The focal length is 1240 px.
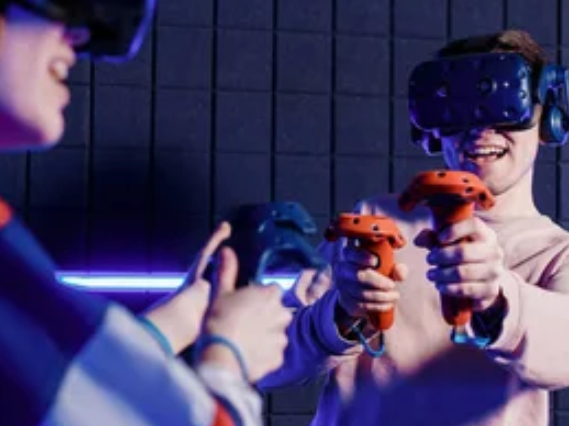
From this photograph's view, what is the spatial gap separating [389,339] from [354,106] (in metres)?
1.15

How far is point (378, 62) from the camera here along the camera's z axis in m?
3.00

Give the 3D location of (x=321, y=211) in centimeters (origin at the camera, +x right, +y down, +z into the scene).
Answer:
(9, 0, 294)

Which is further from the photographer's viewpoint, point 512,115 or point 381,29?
point 381,29

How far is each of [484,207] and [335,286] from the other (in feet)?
0.78

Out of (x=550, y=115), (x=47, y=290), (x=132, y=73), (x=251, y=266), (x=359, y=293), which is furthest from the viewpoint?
(x=132, y=73)

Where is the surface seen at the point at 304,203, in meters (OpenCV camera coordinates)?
(0.05, -0.02, 2.91)

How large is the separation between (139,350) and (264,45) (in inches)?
84.0

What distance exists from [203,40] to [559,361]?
4.60 ft

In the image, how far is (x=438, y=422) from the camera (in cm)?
186

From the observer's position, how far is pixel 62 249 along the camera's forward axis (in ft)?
9.07

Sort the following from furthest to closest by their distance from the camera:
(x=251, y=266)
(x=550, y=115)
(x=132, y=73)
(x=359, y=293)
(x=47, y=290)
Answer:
(x=132, y=73), (x=550, y=115), (x=359, y=293), (x=251, y=266), (x=47, y=290)

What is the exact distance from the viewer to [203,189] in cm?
287

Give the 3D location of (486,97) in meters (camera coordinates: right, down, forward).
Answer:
(0.31, -0.18, 1.94)

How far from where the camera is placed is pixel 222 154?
289cm

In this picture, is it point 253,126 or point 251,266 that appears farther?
point 253,126

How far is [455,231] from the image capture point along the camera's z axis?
65.9 inches

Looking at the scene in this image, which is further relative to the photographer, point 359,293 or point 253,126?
point 253,126

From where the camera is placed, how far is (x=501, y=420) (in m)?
1.87

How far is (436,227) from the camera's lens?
67.4 inches

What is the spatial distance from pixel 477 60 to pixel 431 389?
20.1 inches

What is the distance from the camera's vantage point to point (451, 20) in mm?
3053

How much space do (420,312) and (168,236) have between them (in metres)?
1.03
